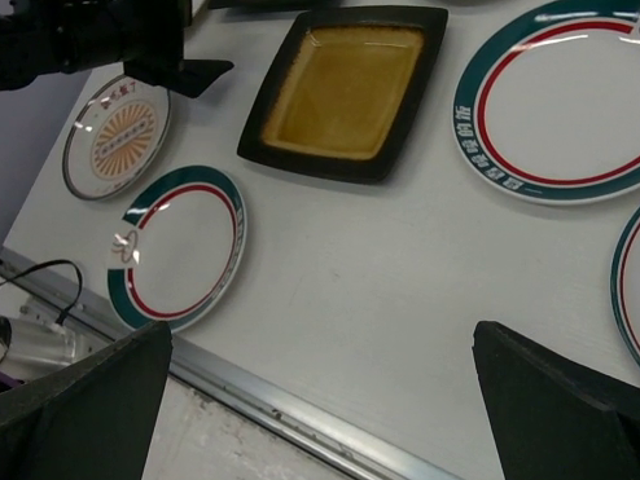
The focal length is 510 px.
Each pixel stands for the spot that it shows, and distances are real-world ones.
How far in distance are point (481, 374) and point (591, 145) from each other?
1.095 ft

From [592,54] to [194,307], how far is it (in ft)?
1.440

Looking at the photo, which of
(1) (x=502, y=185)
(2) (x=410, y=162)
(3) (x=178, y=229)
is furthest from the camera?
(3) (x=178, y=229)

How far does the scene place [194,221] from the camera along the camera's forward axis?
0.583 meters

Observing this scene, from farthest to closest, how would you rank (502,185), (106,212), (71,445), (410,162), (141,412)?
(106,212), (410,162), (502,185), (141,412), (71,445)

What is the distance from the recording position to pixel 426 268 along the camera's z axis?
0.435 metres

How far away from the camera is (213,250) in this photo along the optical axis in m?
0.555

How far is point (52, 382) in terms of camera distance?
0.097 m

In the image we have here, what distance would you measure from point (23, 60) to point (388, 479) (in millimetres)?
448

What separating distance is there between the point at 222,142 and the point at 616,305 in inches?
17.49

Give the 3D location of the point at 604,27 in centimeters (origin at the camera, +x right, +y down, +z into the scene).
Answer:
(24.1, -18.0, 42.9)

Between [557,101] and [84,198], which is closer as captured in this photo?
[557,101]

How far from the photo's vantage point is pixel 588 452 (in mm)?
83

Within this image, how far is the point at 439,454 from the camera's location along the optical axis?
0.379 m

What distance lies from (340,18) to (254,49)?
13.1cm

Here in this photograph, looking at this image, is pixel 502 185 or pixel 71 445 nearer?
pixel 71 445

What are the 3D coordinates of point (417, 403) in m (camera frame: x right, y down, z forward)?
(0.078, 0.130, 0.400)

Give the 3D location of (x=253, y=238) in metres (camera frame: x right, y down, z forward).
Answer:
(-0.070, -0.001, 0.537)

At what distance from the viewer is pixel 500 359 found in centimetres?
12.5

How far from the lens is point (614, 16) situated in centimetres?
42.4

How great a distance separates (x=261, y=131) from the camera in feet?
1.833

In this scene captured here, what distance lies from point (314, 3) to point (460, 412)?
1.613 ft
